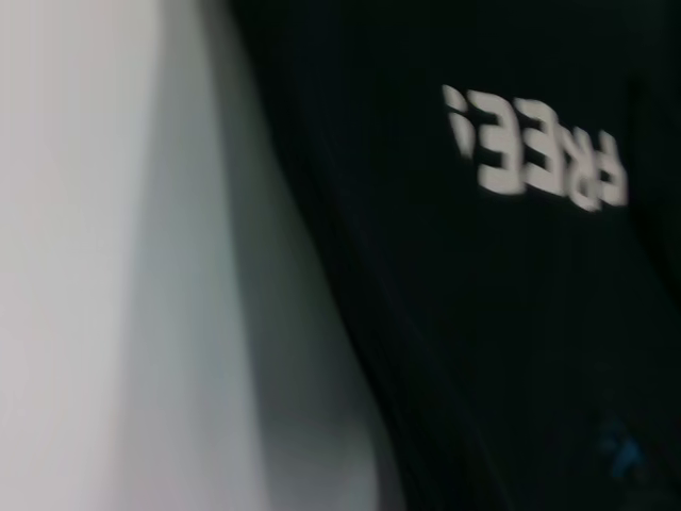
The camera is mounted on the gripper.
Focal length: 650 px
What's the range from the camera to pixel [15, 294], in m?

0.171 metres

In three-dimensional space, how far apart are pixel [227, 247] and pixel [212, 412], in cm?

5.4 centimetres

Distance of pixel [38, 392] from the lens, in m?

0.169 metres

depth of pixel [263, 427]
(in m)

0.209 metres

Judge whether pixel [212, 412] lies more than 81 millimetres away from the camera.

yes

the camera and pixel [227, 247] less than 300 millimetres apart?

yes

